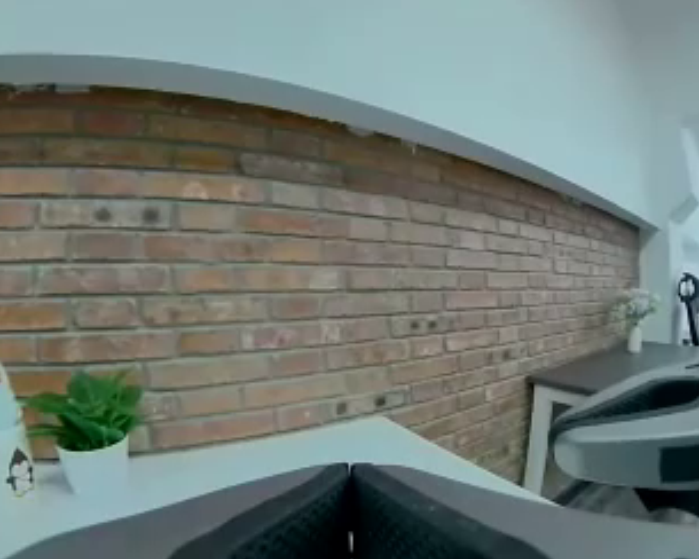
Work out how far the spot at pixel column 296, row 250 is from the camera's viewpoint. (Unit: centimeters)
about 73.5 centimeters
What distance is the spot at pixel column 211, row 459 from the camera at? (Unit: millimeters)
about 575 millimeters
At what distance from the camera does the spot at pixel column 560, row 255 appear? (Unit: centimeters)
about 131.2 centimeters
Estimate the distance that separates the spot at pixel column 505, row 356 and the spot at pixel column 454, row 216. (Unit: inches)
about 20.1 inches
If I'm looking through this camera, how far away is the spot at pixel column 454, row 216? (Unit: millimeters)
about 986 millimeters
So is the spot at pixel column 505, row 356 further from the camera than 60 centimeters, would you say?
yes
